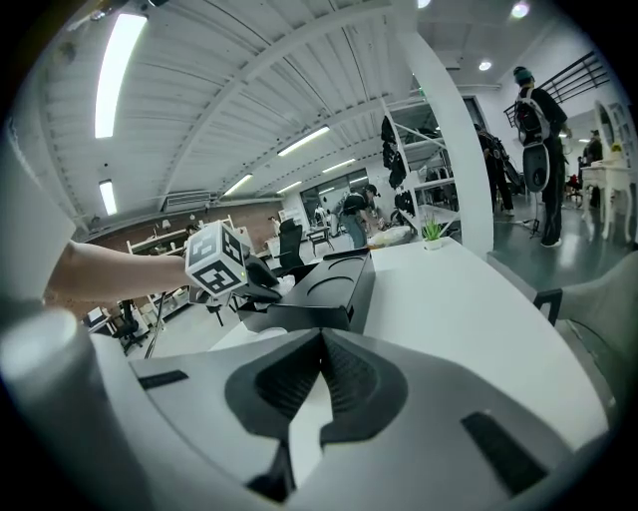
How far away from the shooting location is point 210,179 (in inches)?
126.52

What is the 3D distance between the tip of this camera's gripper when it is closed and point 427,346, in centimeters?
16.3

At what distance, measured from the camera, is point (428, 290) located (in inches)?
10.00

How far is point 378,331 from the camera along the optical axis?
0.690 ft

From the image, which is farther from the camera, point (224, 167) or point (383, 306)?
point (224, 167)

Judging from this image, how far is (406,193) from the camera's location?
5.089 ft

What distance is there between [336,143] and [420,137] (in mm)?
3228

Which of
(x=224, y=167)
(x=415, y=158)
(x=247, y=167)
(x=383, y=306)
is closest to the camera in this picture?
(x=383, y=306)

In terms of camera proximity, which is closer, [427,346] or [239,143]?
[427,346]

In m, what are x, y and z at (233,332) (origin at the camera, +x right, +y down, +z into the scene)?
(-0.212, 0.185, 0.307)

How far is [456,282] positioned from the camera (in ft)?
0.788

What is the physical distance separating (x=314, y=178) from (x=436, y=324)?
5.303 metres

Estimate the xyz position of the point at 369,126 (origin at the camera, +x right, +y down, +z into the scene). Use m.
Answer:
(1.201, -3.296, 3.062)

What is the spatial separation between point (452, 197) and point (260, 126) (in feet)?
13.735

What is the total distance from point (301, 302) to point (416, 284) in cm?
23.9

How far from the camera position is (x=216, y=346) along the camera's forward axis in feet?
0.869

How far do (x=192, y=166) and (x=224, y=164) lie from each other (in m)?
0.763

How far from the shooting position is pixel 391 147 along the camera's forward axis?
1.829 meters

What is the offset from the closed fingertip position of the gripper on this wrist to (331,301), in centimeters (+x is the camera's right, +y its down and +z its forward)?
(2.0, 1.3, 10.2)

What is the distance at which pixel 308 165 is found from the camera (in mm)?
4611

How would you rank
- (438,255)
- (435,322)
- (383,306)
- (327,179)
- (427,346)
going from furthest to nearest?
(327,179)
(438,255)
(383,306)
(435,322)
(427,346)

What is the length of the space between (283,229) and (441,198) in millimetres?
6314

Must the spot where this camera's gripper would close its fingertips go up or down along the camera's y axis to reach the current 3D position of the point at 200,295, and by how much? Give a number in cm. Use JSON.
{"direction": "down", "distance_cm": 2.5}

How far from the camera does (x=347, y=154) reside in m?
4.377

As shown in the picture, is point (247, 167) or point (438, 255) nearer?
point (438, 255)

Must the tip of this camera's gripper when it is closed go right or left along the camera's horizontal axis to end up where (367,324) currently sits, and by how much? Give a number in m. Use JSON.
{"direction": "right", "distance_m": 0.082}

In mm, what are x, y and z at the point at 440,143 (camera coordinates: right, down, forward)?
(1179, -1122, 1066)
